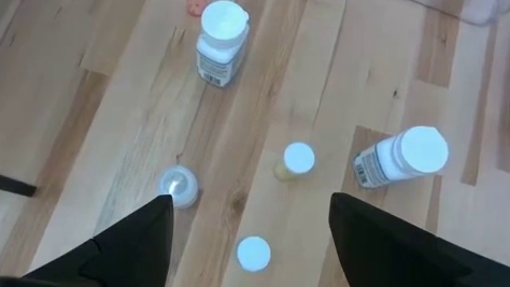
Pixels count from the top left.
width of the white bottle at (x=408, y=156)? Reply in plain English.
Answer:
The real-world width of the white bottle at (x=408, y=156) is close to 1.4 in.
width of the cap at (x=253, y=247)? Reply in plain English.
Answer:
The real-world width of the cap at (x=253, y=247) is close to 1.0 in.
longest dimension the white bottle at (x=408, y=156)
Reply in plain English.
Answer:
The longest measurement of the white bottle at (x=408, y=156) is around 3.3 in.
